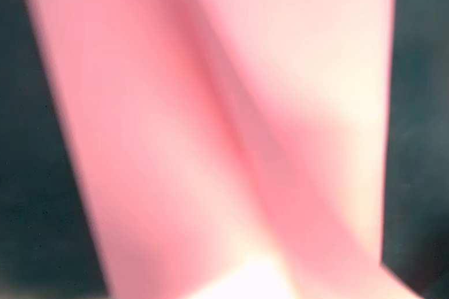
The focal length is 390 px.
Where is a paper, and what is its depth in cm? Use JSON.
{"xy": [215, 47], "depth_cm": 10.1}
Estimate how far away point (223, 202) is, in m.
0.117
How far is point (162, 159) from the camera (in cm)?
10.5
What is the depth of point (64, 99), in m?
0.090
